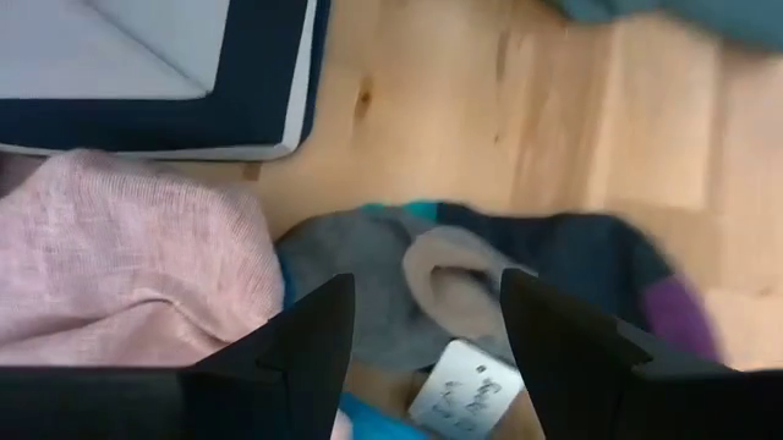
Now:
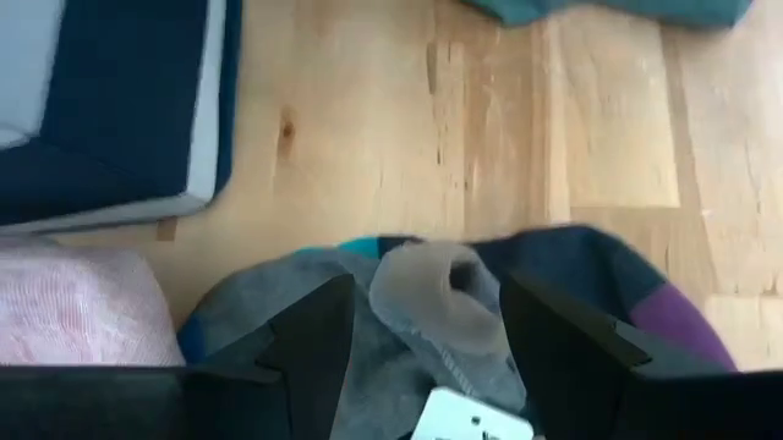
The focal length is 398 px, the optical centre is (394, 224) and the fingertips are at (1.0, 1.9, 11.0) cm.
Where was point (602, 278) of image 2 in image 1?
[621, 263]
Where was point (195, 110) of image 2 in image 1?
[293, 73]
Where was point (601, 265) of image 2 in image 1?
[622, 253]
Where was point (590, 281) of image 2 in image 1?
[610, 264]
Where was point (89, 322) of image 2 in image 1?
[216, 239]
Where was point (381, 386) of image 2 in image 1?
[415, 331]
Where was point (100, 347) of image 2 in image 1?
[222, 259]
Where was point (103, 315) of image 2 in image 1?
[227, 236]
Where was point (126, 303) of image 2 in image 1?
[246, 229]
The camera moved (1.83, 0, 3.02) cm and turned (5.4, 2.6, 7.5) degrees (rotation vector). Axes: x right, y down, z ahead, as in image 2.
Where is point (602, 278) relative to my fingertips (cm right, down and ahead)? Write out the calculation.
Match in image 1: (621, 263)
Lens distortion: small
Corrected for the turn = (621, 263) rotated by (-5.4, -2.6, -7.5) degrees = (605, 271)
Disparity in y = 271 - 278 = -7 px, too small to triangulate
Depth by eye ~ 14.9 cm
Right of the camera = (x - centre x) * depth / focal length = (602 - 394) * 14.9 / 398 = 7.8 cm
Down from the camera = (y - centre y) * depth / focal length = (278 - 224) * 14.9 / 398 = 2.0 cm
From the fingertips = (right, down, depth) - fingertips = (7.8, 2.0, 14.9) - (1.0, 1.9, 11.0) = (6.8, 0.1, 3.9) cm
Between the fingers? no
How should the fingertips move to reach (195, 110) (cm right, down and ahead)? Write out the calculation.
Match in image 1: (293, 73)
Lens distortion: small
Corrected for the turn = (293, 73) rotated by (-5.4, -2.6, -7.5) degrees = (261, 128)
Disparity in x = 261 - 195 = 66 px
Pixels from centre = 261 - 394 = -133 px
Depth = (focal length * move right - pixels from centre * move ahead) / disparity = (398 * 1.83 - (-133) * 3.02) / 66 = (728.34 - (-401.66)) / 66 = 1130 / 66 = 17.1 cm
Right of the camera ~ -8.7 cm
Down from the camera ~ -4.9 cm
From the fingertips = (right, down, depth) - fingertips = (-8.7, -4.9, 17.1) - (1.0, 1.9, 11.0) = (-9.7, -6.8, 6.1) cm
Between the fingers? no
